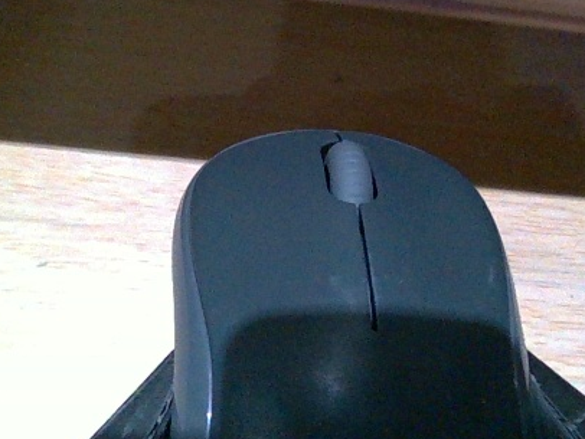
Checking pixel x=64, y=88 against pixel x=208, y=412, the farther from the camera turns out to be pixel x=64, y=88.
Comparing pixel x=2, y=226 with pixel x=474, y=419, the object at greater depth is pixel x=2, y=226.
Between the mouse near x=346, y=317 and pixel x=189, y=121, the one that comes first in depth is the mouse near x=346, y=317.
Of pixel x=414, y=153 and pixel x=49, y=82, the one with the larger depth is pixel x=49, y=82.
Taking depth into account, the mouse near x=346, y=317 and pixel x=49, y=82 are 11 cm apart.
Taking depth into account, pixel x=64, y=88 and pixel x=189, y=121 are 3 cm apart.
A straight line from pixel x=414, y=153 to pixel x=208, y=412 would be 6 cm long.
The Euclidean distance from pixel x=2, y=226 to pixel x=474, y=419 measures 11 cm.
